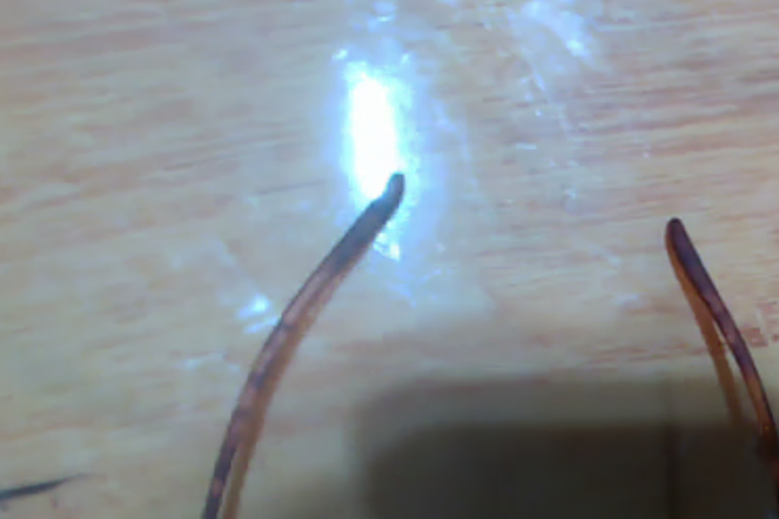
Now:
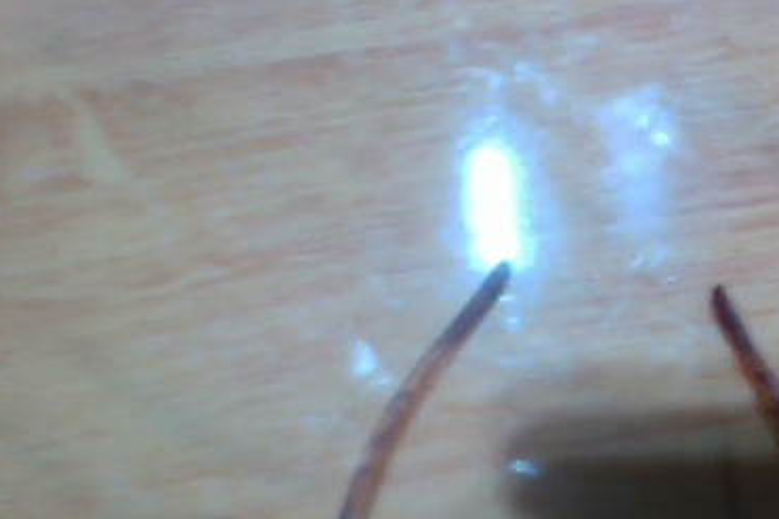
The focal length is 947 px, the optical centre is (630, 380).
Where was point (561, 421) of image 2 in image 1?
[474, 360]
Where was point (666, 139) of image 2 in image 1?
[582, 50]
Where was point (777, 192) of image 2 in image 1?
[704, 113]
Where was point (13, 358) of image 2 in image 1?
out of view
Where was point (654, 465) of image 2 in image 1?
[575, 408]
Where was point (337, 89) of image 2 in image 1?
out of view
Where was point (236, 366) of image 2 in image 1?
[92, 300]
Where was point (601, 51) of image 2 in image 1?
out of view
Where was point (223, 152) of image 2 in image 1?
[74, 50]
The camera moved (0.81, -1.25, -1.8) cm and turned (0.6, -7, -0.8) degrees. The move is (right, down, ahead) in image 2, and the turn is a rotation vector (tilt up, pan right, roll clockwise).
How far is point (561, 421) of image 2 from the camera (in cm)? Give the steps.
Match in image 1: (474, 360)
Lens distortion: small
With the camera's turn undone = (474, 360) rotated by (-0.6, 7, 0.8) degrees = (591, 369)
Shift in y = 369 - 421 = -52 px
Pixels from centre = 369 - 380 = -11 px
Depth = (focal length · move down - pixels from centre · move ahead) / shift = (947 · (-1.25) - (-11) · (-1.8)) / (-52) = (-1183.75 - 19.8) / (-52) = -1203.55 / (-52) = 23.1 cm
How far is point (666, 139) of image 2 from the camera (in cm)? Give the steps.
Match in image 1: (582, 50)
Lens distortion: small
With the camera's turn undone = (582, 50) rotated by (-0.6, 7, 0.8) degrees = (702, 61)
Shift in y = 61 - 139 = -78 px
Pixels from centre = 61 - 380 = -319 px
Depth = (focal length · move down - pixels from centre · move ahead) / shift = (947 · (-1.25) - (-319) · (-1.8)) / (-78) = (-1183.75 - 574.2) / (-78) = -1757.95 / (-78) = 22.5 cm
